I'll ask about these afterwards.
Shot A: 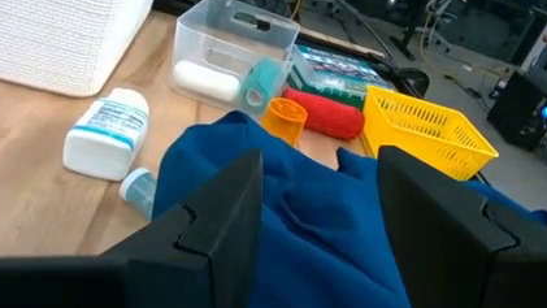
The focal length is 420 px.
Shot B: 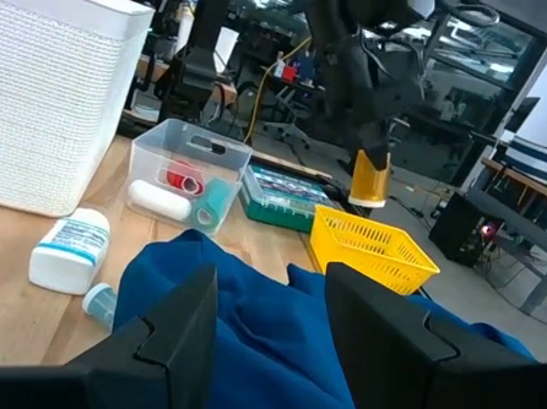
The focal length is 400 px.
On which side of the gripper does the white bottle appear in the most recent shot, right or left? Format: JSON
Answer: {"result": "left"}
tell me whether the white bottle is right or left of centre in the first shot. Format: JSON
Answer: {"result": "left"}
